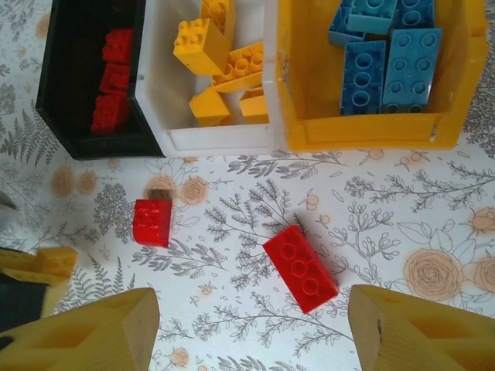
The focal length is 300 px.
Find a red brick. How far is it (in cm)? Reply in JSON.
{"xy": [299, 270], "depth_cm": 24.1}
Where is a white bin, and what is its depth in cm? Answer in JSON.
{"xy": [216, 141], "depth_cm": 26.5}
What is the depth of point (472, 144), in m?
0.233
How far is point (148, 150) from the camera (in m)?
0.292
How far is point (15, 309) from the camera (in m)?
0.237
